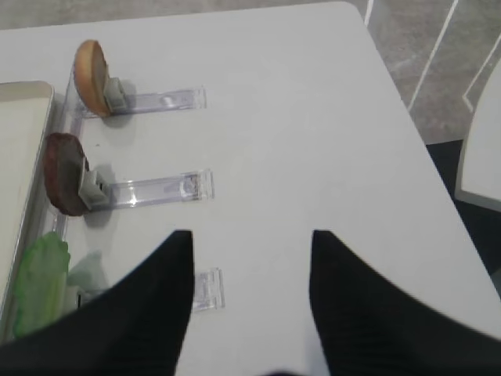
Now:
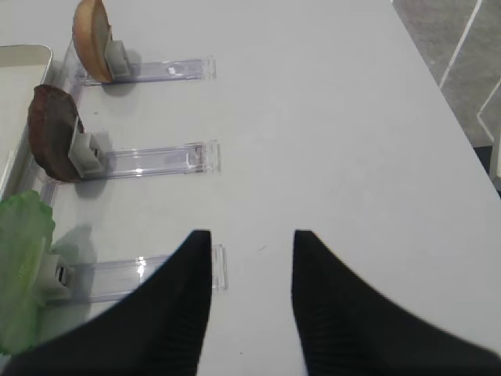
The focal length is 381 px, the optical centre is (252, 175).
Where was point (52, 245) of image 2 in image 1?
[68, 274]
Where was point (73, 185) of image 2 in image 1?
[82, 217]
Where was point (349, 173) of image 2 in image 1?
[328, 196]
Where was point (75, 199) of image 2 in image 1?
[85, 229]
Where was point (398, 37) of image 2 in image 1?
[372, 61]
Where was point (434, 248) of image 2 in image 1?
[402, 263]
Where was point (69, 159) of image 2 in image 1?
[79, 196]
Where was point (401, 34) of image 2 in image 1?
[374, 57]
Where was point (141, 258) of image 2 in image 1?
hidden
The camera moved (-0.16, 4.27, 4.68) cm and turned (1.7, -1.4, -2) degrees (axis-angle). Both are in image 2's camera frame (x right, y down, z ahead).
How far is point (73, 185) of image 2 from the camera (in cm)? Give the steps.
In image 1: (82, 217)
Lens distortion: small
Without the rotation = (82, 217) rotated by (-1.7, 1.4, 2) degrees = (91, 222)
Parallax in y = 222 - 185 = 37 px
Pixels from centre = 222 - 175 = 47 px
Depth = (focal length * move down - pixels from centre * move ahead) / parallax = (381 * 4.27 - 47 * 4.68) / 37 = (1626.87 - 219.96) / 37 = 1406.91 / 37 = 38.0 cm
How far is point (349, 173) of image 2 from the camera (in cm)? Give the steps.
In image 1: (328, 196)
Lens distortion: small
Without the rotation = (328, 196) rotated by (-1.7, 1.4, 2) degrees = (337, 210)
Parallax in y = 210 - 173 = 37 px
Pixels from centre = 210 - 175 = 35 px
Depth = (focal length * move down - pixels from centre * move ahead) / parallax = (381 * 4.27 - 35 * 4.68) / 37 = (1626.87 - 163.8) / 37 = 1463.07 / 37 = 39.5 cm
